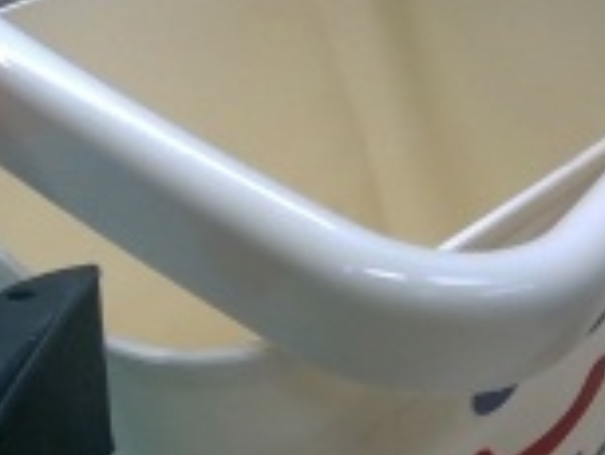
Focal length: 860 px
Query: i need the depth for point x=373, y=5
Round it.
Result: 27 centimeters
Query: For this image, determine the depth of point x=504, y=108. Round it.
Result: 25 centimeters
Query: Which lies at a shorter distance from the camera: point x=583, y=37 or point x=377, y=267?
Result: point x=377, y=267
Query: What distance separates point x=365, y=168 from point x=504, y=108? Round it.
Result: 6 centimeters
